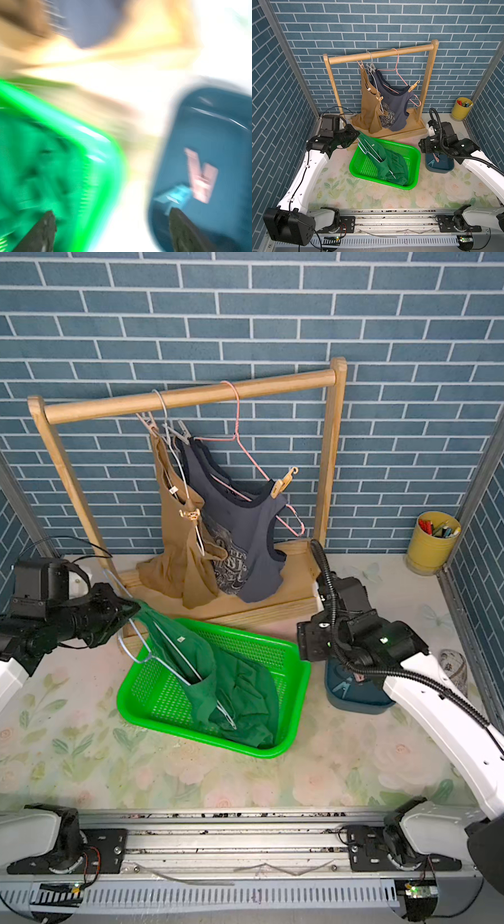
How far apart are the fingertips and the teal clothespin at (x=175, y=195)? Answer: 23.1 centimetres
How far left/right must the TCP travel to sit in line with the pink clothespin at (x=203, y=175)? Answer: 16.2 centimetres right
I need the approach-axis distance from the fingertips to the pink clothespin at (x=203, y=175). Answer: 15.8 centimetres
